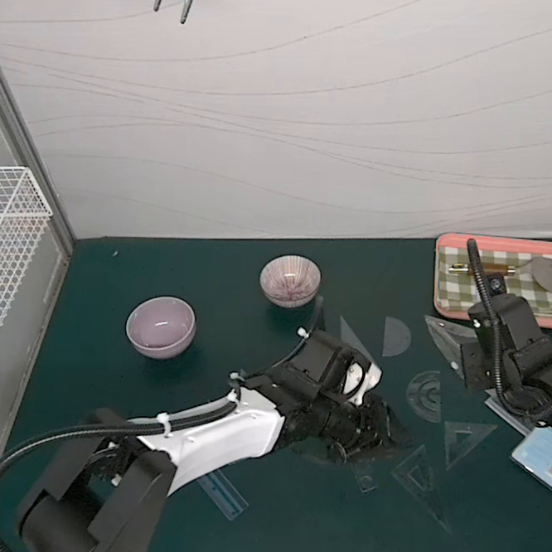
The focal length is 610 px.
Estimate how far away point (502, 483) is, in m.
0.912
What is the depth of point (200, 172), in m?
1.118
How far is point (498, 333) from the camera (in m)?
0.658
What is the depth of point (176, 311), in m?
1.054
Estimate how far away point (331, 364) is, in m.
0.721
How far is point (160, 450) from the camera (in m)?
0.500
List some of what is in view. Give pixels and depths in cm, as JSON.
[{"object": "purple striped bowl", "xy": [290, 281], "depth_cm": 115.5}, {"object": "plain lilac bowl", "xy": [159, 326], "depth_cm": 107.3}]
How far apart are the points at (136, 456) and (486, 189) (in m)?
0.900
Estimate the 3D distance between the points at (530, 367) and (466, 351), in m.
0.132
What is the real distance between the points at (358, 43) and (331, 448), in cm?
61.4
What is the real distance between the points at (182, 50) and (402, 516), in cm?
78.8
